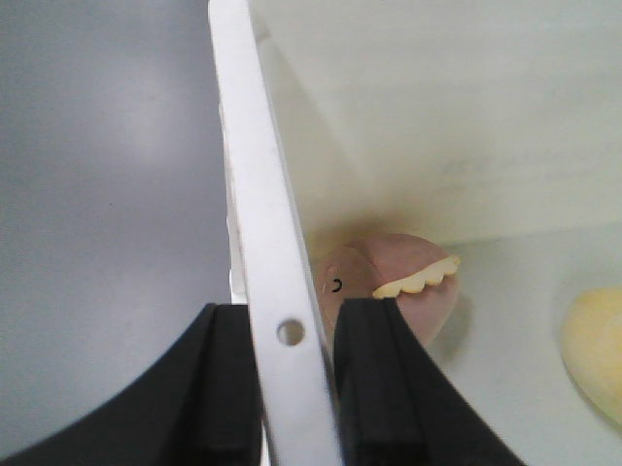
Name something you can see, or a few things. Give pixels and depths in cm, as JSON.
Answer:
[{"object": "box floor", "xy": [525, 320], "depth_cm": 41.3}]

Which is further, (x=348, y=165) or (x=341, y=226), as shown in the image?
(x=341, y=226)

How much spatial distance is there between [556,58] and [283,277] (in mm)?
202

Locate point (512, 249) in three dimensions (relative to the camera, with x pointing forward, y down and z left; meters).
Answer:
(0.510, 0.040, -0.224)

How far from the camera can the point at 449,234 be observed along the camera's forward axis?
48.4 centimetres

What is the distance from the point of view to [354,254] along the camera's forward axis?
0.975 feet

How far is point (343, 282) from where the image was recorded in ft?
0.934

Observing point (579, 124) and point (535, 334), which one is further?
point (535, 334)

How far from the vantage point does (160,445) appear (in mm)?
64

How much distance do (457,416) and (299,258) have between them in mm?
44

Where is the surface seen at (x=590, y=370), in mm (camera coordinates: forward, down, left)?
(320, 105, -192)

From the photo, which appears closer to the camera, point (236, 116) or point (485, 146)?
point (236, 116)

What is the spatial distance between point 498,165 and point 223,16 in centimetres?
22.6

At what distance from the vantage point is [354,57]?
0.210m

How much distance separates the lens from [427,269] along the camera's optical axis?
29.1 cm

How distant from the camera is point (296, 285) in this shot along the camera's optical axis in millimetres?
100

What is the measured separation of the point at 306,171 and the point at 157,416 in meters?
0.209

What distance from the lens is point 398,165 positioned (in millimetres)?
289
